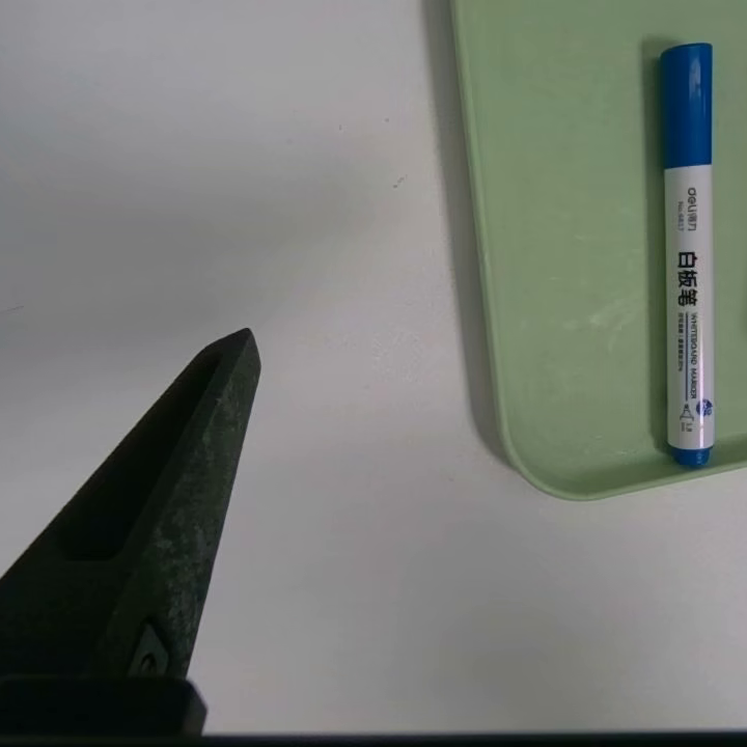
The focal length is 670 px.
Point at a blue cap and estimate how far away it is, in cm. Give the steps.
Position in the image: (688, 60)
Opposite edges: (684, 45), (688, 165)
Size in the image = √((688 − 684)² + (165 − 45)²) = 120 px
True size ≈ 3.7 cm
Depth = focal length × true size / size in the image = 670 × 3.7 / 120 = 20.7 cm
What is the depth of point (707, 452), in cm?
24.4
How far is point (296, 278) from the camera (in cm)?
21.8
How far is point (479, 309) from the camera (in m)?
0.232
